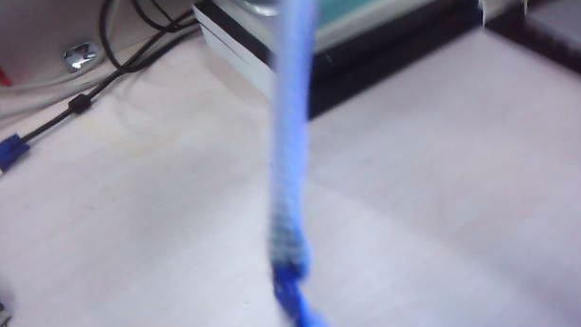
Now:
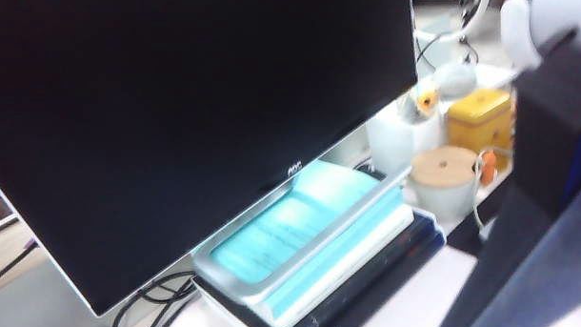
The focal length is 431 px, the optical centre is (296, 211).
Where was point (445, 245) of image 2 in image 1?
[483, 26]
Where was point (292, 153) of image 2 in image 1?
out of view
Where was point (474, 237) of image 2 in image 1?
[517, 25]
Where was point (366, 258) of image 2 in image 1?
[397, 12]
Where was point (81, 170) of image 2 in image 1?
out of view
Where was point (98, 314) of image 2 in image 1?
out of view
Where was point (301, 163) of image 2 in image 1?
out of view
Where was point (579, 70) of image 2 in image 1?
out of view
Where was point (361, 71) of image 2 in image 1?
out of view
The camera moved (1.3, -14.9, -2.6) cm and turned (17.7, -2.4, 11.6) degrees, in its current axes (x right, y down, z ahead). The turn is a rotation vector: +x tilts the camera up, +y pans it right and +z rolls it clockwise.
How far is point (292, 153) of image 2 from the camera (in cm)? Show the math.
Match in image 1: out of view, so can't triangulate
Depth ≈ 51.3 cm
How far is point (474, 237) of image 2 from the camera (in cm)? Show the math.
Match in image 1: (517, 25)
Lens distortion: small
Without the rotation = (517, 25) rotated by (-17.7, 2.4, -11.6) degrees = (492, 127)
Disparity in y = 127 - 237 = -110 px
Pixels from centre = 127 - 211 = -84 px
Depth = (focal length * move down - pixels from centre * move ahead) / disparity = (431 * (-14.9) - (-84) * (-2.6)) / (-110) = (-6421.9 - 218.4) / (-110) = -6640.3 / (-110) = 60.4 cm
